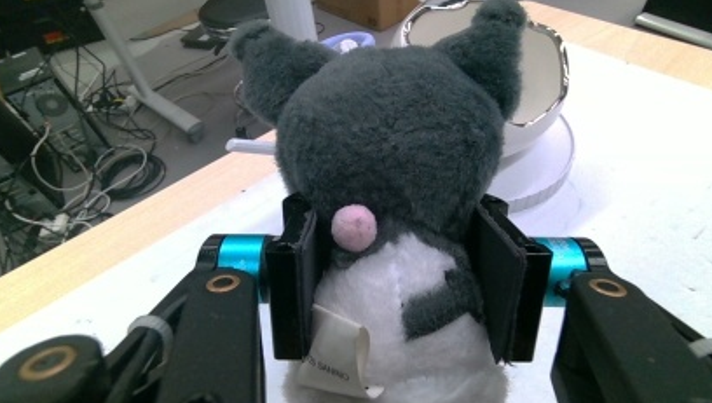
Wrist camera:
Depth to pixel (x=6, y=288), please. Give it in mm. approx. 304mm
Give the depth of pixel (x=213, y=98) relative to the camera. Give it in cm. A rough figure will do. approx. 158cm
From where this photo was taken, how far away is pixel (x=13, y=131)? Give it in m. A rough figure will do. approx. 1.14m
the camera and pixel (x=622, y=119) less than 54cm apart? yep
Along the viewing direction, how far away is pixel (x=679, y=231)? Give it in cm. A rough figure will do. approx. 26cm
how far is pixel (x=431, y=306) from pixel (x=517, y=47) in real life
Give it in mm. approx. 65mm
